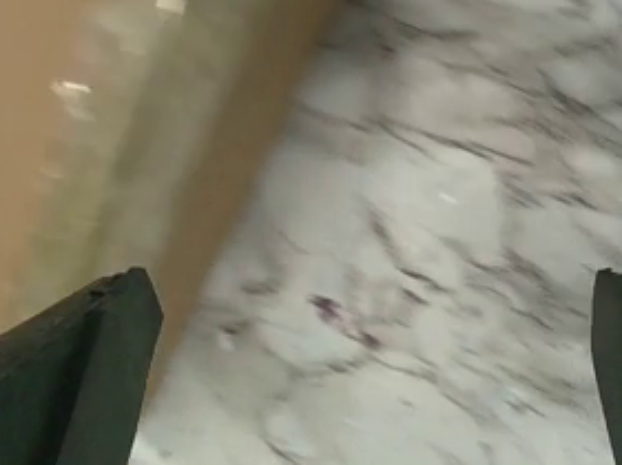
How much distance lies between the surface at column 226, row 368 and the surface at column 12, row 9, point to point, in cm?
roughly 14.1 cm
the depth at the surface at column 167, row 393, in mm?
roughly 316 mm
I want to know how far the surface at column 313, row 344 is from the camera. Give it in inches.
roughly 10.6 in
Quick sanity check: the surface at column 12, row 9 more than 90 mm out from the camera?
yep
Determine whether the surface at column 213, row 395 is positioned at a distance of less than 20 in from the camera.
yep
